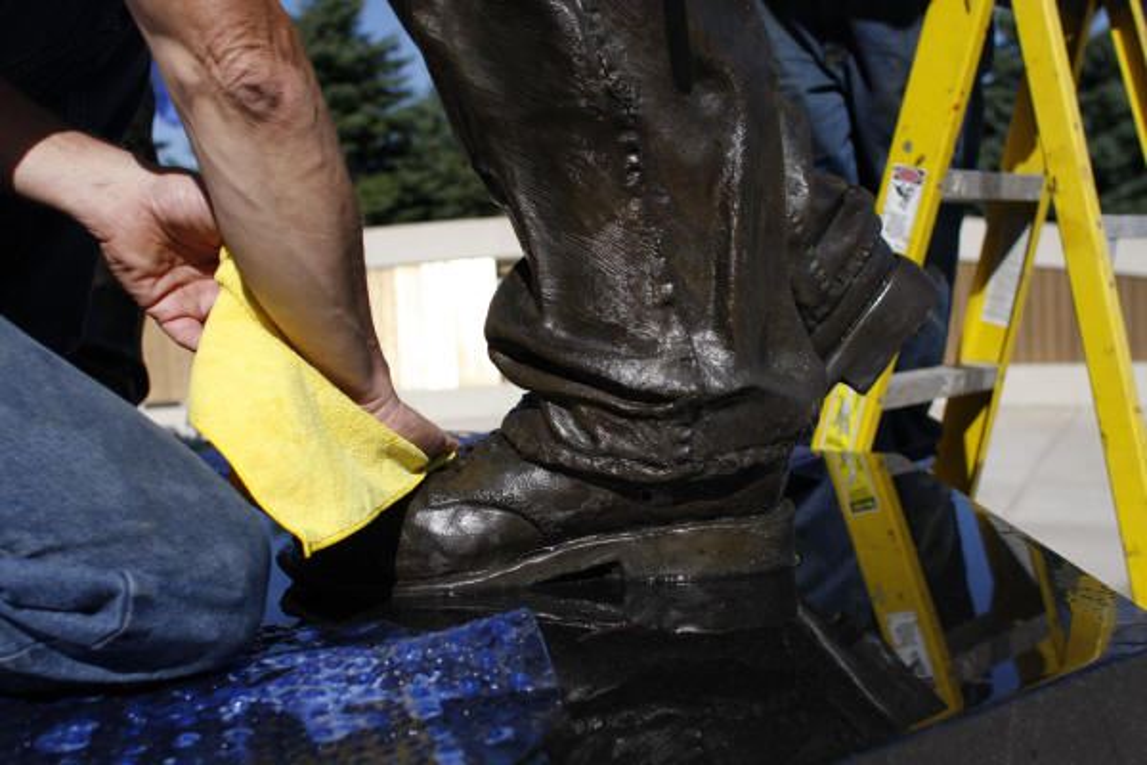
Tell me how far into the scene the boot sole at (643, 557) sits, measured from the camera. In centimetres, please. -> Maybe 128.2cm.
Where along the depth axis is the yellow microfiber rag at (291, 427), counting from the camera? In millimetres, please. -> That's 1135mm.
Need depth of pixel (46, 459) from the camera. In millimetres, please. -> About 1065mm.
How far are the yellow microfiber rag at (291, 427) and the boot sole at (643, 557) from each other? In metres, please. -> The distance is about 0.325m.
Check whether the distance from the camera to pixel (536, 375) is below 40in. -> no
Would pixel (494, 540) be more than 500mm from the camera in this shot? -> yes
